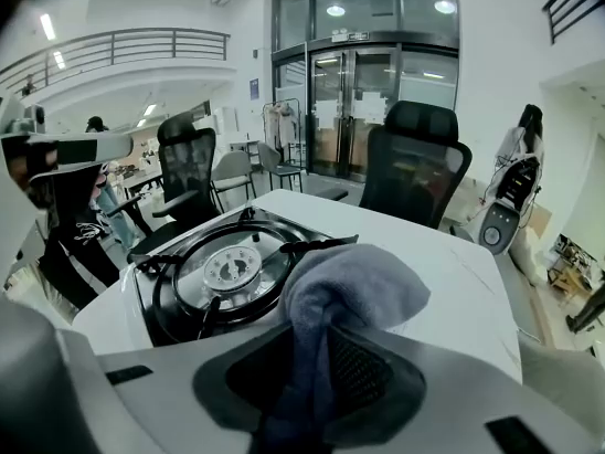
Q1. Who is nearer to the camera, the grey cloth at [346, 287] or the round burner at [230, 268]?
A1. That's the grey cloth.

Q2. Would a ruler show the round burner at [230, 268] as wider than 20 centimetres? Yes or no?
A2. No

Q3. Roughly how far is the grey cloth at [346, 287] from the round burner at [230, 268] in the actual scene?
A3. Somewhere around 13.4 centimetres.

